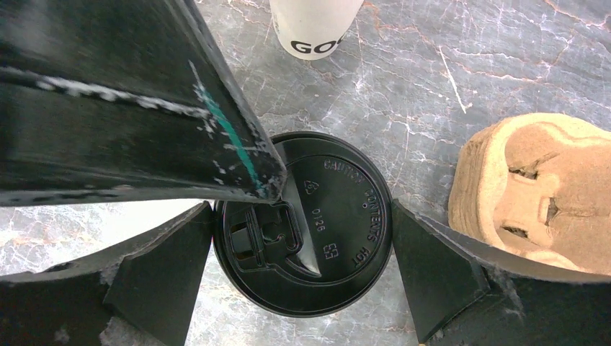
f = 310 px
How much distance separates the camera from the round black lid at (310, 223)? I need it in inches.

5.5 inches

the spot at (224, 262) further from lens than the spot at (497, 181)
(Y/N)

N

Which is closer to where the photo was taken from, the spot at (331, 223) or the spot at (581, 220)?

The spot at (331, 223)

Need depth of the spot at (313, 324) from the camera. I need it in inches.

9.8 inches

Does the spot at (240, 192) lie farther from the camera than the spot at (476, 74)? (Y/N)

N

